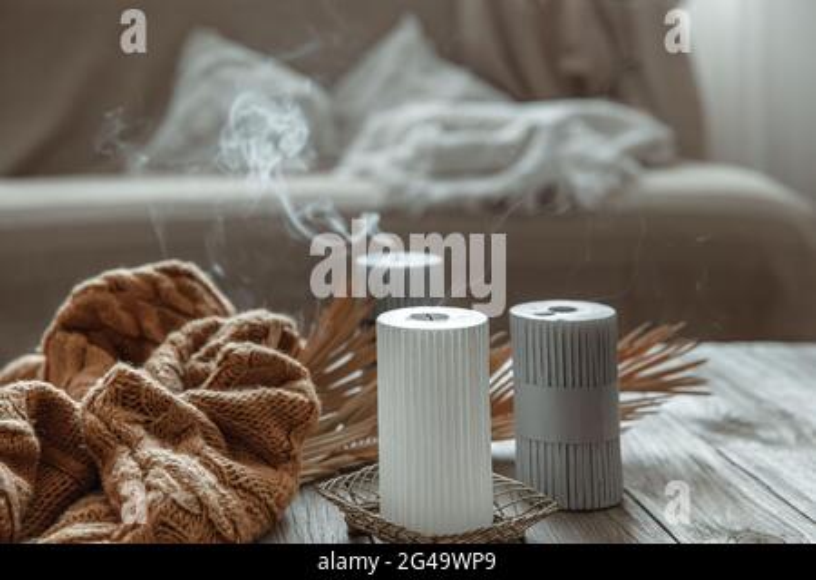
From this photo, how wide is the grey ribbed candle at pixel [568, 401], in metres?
0.064 m
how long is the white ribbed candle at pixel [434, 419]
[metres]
0.133 m
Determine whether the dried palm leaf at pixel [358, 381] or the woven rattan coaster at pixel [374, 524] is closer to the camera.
the woven rattan coaster
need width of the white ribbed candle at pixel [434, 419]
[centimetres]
6.4 cm
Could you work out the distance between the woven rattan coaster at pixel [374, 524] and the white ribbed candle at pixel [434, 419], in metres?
0.074 m
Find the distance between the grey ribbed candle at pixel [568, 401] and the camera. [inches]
47.8 in
